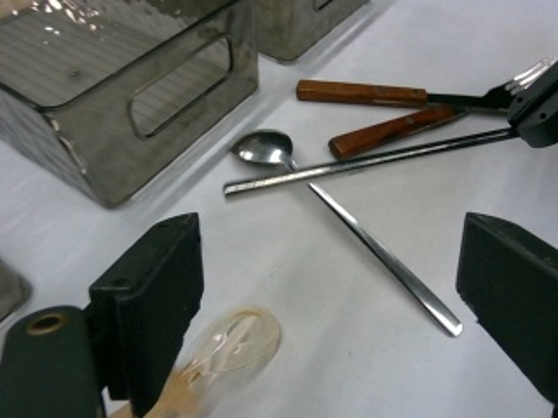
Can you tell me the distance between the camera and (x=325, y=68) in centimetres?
31.4

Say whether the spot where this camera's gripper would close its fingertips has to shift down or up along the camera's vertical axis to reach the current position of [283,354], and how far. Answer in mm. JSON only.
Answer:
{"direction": "down", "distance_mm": 62}

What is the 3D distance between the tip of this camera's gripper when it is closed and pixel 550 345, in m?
0.06

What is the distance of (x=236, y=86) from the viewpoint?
0.27m

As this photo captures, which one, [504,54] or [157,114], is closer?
[157,114]

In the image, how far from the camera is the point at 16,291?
192 mm

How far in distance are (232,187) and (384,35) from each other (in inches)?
8.62

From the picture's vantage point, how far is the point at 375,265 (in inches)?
8.14

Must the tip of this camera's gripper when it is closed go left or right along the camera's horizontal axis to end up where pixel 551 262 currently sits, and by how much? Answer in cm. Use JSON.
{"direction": "right", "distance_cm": 3.6}

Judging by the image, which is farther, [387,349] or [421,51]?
[421,51]

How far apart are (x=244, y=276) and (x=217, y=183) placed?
68 mm

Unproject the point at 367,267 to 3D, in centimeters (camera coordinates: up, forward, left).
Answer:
(-3.2, 20.6, -4.9)

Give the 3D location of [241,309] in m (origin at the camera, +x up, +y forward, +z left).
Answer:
(-0.051, 0.194, 0.019)

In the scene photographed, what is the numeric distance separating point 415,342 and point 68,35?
371 mm

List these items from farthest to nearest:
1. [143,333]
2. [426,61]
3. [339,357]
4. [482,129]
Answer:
1. [426,61]
2. [482,129]
3. [339,357]
4. [143,333]

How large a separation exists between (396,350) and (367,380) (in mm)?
21

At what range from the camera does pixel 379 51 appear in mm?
328

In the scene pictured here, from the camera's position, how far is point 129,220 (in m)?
0.23

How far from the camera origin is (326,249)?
0.700 feet

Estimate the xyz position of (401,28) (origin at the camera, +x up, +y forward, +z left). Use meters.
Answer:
(0.171, 0.351, -0.117)

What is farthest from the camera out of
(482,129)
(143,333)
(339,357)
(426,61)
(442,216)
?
(426,61)

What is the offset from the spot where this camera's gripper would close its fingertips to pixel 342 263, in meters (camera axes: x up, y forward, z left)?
(-0.023, 0.096, -0.019)

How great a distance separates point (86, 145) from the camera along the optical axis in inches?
7.54

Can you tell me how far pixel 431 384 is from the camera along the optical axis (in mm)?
170

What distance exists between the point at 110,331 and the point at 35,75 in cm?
31.7

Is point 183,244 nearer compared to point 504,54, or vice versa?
point 183,244
